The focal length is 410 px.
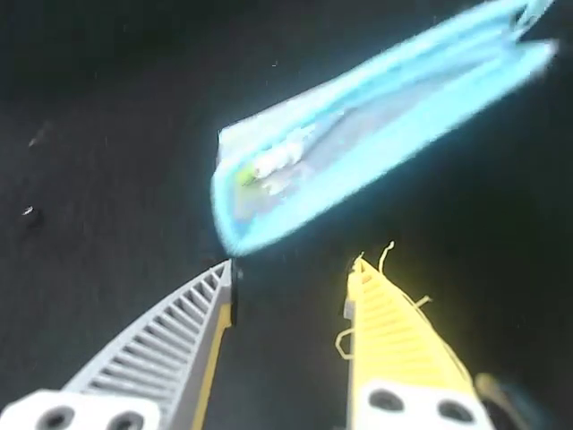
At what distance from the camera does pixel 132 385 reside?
0.276 feet

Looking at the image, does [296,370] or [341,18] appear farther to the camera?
[341,18]

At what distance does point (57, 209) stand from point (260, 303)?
197 millimetres

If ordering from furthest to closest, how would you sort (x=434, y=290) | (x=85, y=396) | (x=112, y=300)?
(x=112, y=300)
(x=434, y=290)
(x=85, y=396)

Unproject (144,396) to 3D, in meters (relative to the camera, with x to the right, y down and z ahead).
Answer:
(-0.026, 0.037, 0.082)

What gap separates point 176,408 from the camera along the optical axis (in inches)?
3.19

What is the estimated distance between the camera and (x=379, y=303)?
10.6 cm

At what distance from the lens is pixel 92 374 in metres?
0.084

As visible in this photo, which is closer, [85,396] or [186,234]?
[85,396]

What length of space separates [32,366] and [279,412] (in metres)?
0.188

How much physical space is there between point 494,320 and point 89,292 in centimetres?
29.6

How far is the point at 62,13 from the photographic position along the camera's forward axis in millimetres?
438

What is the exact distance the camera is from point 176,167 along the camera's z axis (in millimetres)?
351

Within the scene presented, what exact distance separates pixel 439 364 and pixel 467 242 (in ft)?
0.631

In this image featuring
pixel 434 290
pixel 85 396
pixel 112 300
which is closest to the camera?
pixel 85 396

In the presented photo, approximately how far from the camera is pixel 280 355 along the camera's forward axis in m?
0.284

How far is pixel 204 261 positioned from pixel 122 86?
198 mm

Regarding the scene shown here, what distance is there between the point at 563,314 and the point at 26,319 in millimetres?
391

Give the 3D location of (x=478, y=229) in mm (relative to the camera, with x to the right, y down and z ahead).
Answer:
(128, 13, 260)

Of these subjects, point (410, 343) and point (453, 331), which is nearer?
point (410, 343)

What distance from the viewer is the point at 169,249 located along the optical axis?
0.324 metres

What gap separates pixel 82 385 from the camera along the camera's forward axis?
8.1 centimetres

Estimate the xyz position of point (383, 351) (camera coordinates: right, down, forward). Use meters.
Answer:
(0.023, 0.030, 0.087)
